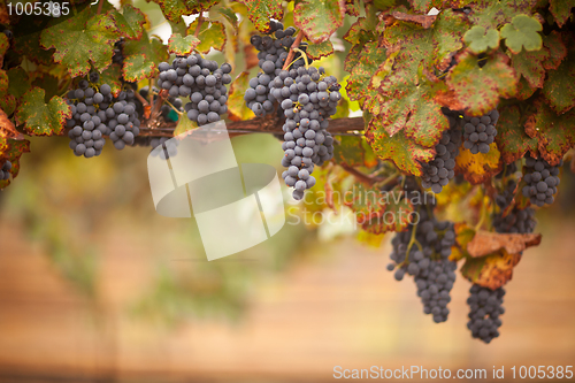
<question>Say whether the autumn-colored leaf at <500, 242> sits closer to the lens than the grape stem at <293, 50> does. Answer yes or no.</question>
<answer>no</answer>
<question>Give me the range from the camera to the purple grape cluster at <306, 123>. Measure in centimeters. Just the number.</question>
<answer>57.9</answer>
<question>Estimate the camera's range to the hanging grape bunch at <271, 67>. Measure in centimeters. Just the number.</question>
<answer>61.4</answer>
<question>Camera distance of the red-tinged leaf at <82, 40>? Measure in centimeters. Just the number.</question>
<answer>59.9</answer>
